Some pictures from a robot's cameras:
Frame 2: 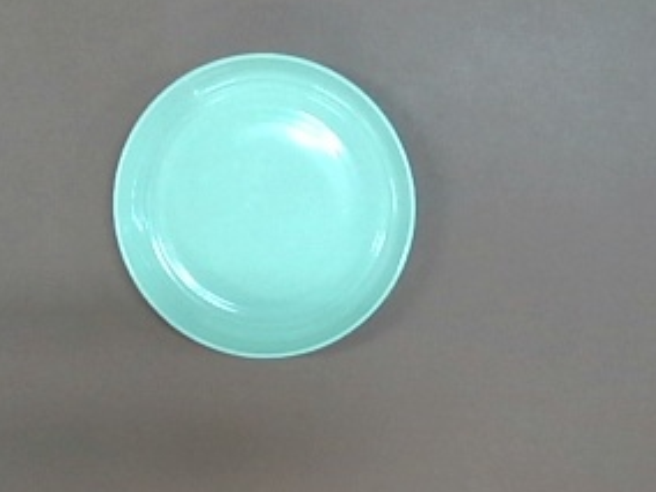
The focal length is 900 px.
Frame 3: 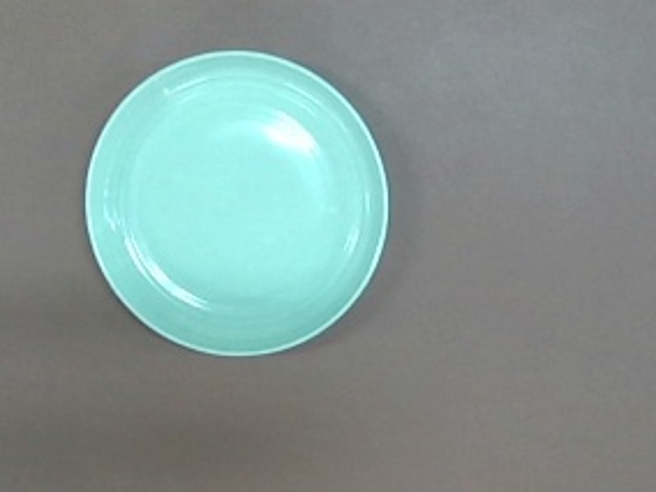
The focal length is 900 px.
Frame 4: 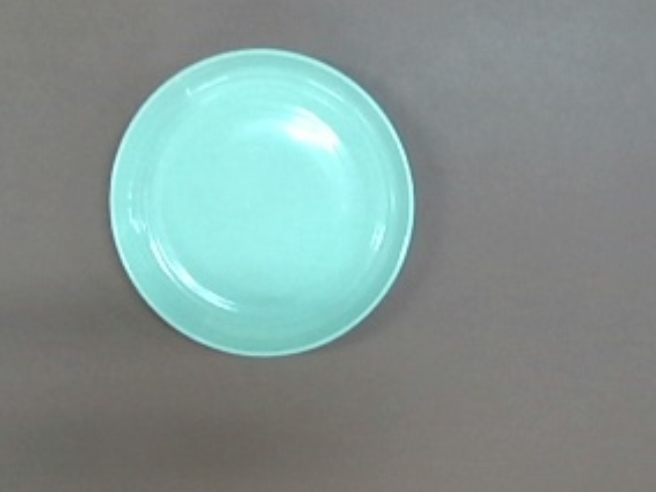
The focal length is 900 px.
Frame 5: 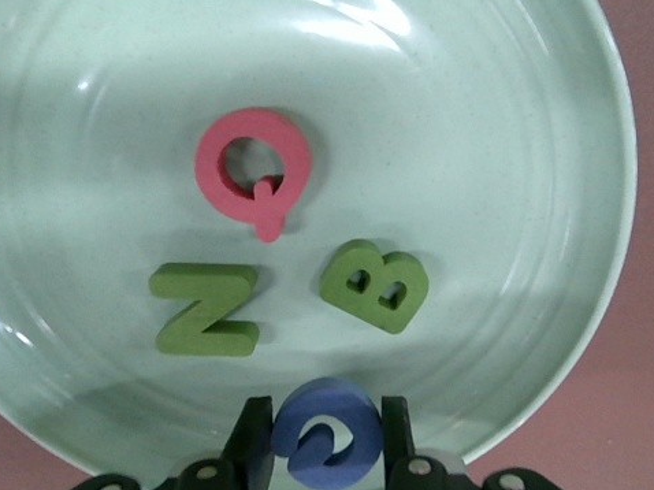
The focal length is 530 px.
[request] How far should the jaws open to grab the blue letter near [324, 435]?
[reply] Side to side, the width of the blue letter near [324, 435] is about 1.2 inches.
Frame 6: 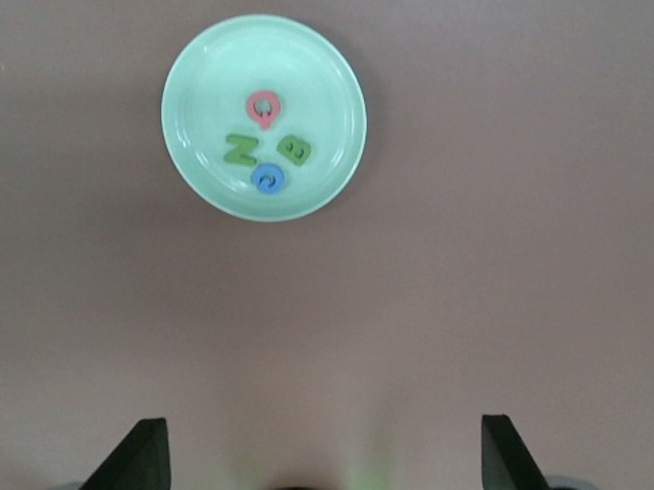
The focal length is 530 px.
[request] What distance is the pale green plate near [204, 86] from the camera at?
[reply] The camera depth at the pale green plate near [204, 86] is 20.4 inches.
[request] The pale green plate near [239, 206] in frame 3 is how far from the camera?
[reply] The pale green plate near [239, 206] in frame 3 is at a depth of 23.8 inches.
